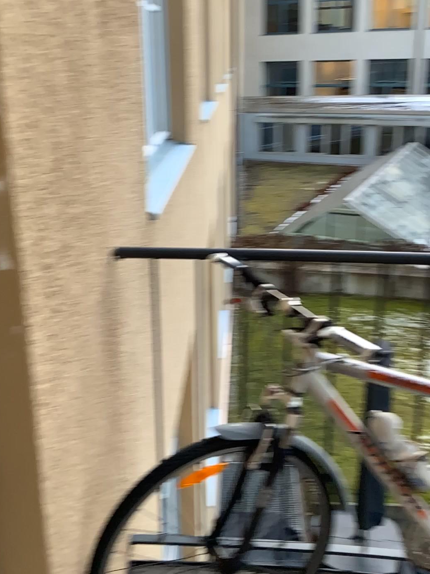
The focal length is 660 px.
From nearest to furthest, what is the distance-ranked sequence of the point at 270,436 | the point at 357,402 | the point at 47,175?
1. the point at 47,175
2. the point at 270,436
3. the point at 357,402

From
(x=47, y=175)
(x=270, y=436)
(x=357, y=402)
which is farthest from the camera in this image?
(x=357, y=402)

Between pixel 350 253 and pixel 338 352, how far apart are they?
41 cm

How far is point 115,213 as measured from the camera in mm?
1856

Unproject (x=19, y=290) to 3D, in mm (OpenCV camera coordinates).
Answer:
(-335, 6, 1119)

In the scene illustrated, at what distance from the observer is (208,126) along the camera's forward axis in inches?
175

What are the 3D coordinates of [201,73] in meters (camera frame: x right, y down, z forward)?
(-0.09, -1.44, 4.36)

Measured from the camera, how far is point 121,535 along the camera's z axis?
66.7 inches

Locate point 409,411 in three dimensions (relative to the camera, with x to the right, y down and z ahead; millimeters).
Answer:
(567, 361, 1978)

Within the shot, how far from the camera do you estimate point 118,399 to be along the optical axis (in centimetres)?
195

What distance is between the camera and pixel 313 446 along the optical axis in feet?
5.77

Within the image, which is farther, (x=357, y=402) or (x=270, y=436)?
(x=357, y=402)

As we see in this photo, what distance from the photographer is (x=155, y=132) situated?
376cm

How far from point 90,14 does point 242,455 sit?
1117mm

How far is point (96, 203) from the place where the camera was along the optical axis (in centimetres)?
163

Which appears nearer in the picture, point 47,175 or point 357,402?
point 47,175

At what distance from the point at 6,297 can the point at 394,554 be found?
1.49 metres

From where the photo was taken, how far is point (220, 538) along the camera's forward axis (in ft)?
5.95

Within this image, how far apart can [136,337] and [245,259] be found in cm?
57

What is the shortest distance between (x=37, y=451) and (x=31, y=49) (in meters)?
0.73

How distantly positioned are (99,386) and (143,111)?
2.27 meters

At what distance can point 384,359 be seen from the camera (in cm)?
162
